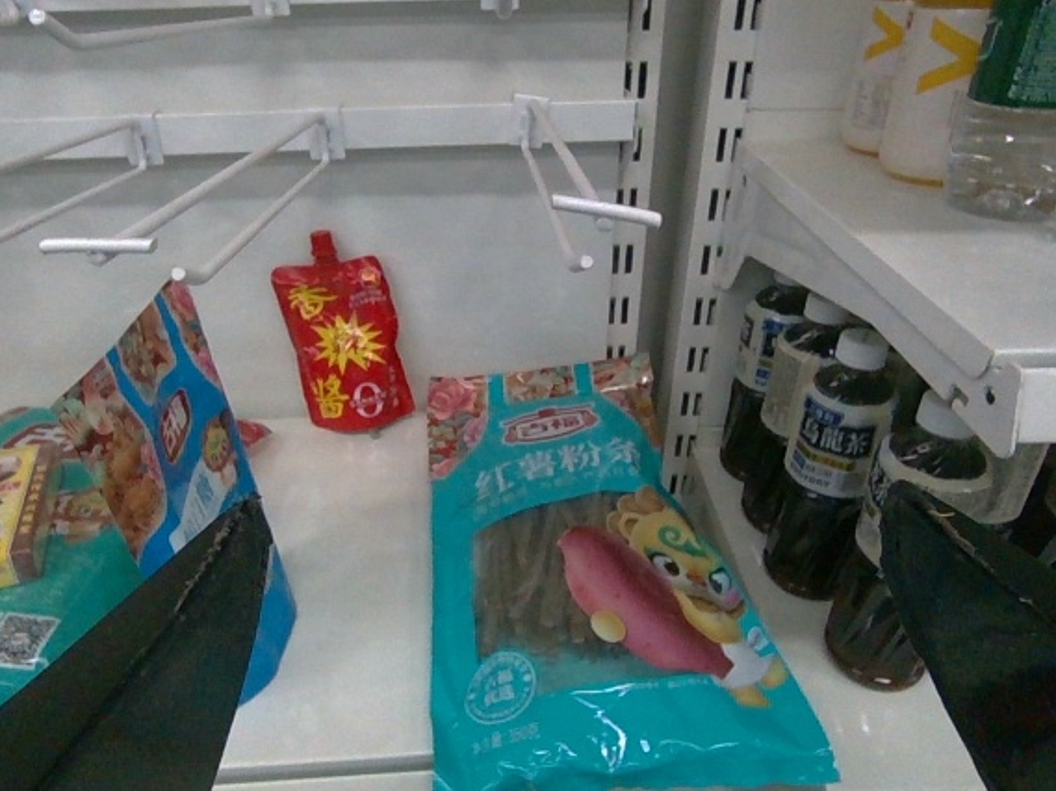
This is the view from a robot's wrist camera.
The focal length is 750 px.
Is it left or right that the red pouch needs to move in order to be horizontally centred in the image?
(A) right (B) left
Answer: (A)
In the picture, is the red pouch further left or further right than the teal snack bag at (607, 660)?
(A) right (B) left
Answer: (B)
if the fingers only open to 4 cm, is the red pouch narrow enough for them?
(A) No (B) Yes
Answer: (A)
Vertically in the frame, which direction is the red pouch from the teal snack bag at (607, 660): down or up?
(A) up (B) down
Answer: (A)
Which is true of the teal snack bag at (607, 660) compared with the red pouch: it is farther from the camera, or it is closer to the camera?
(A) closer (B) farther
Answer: (A)
